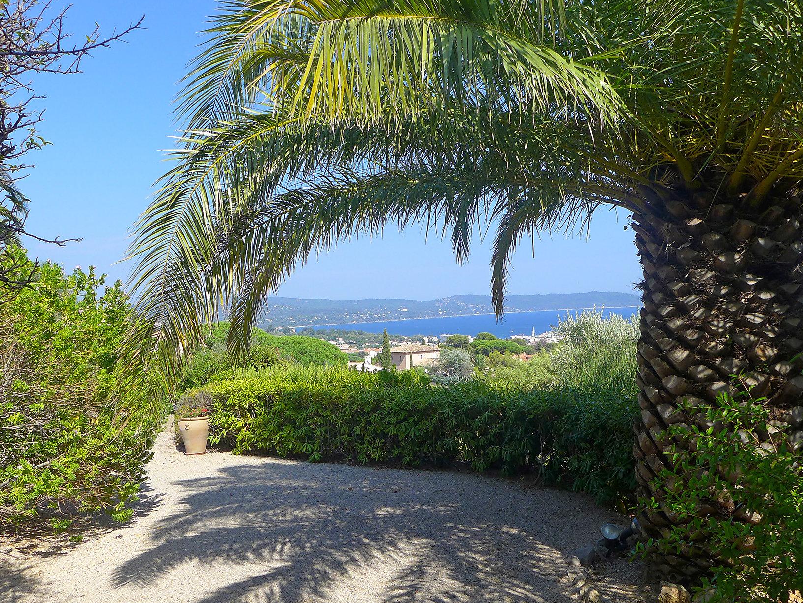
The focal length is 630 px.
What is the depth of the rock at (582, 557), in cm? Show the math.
Edges: (570, 555), (594, 548)
True span ≈ 19.1 cm
Apparent span = √((594 - 570)² + (555 - 548)²) = 25 px
Distance from the camera = focal length × true span / apparent span = 630 × 19.1 / 25 = 481.3 cm
